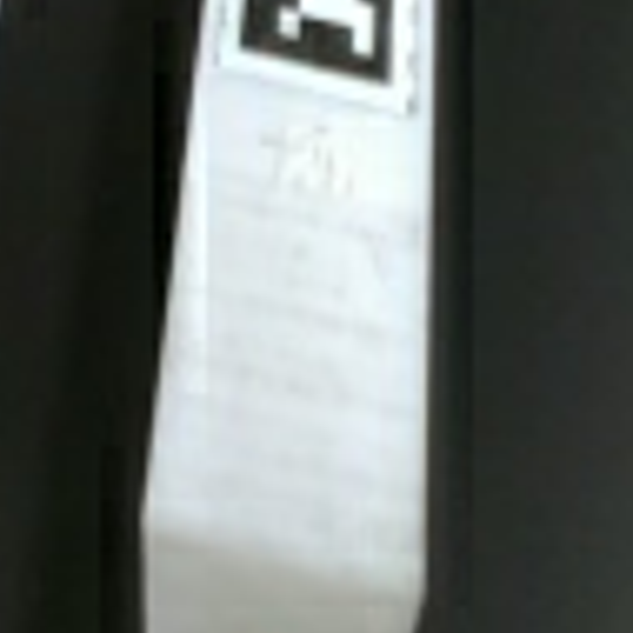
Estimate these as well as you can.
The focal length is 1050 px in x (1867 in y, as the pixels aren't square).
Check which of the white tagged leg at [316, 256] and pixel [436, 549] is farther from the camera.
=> Pixel [436, 549].
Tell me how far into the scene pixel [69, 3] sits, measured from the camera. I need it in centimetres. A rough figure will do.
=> 17 cm.
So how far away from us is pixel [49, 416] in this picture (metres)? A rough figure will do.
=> 0.15 m.
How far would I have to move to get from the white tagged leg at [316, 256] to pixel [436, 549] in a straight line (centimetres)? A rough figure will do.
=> 4 cm.
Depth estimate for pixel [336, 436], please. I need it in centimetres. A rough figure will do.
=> 12 cm.
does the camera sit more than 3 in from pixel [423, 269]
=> Yes.
